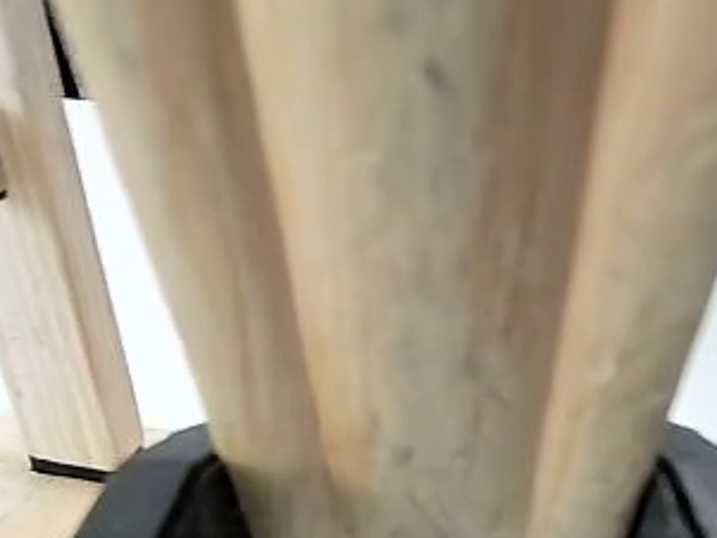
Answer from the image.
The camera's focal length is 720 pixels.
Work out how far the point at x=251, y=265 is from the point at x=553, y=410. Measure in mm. My estimate is 29 mm.
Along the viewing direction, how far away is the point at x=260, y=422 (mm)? About 68 mm from the camera.
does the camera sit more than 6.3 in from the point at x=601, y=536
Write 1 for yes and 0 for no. 0
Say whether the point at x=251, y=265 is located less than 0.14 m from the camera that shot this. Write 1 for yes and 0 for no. 1
